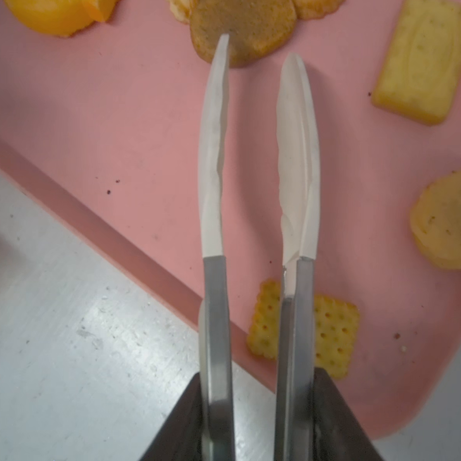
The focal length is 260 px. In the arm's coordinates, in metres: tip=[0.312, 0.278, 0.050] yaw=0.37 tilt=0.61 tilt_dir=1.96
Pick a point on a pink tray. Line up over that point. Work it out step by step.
Pink tray: pixel (78, 113)
Where the gripper would land: (250, 365)
Error right in the image ≈ -0.094 m
Error up in the image ≈ 0.118 m
Image right, in the arm's axes = (cos(yaw), sin(yaw)) = (cos(0.37), sin(0.37)) = (0.932, 0.362)
Image up, in the arm's axes = (-sin(yaw), cos(yaw)) = (-0.362, 0.932)
Move = error right * image right + error up * image up = -0.094 * (0.932, 0.362) + 0.118 * (-0.362, 0.932) = (-0.130, 0.076) m
Goal = tip + move = (0.312, 0.278) + (-0.130, 0.076) = (0.182, 0.354) m
Distance to move = sqrt((-0.130)^2 + 0.076^2) = 0.151 m
Lined up already (within 0.02 m)? 0.151 >= 0.02, so no
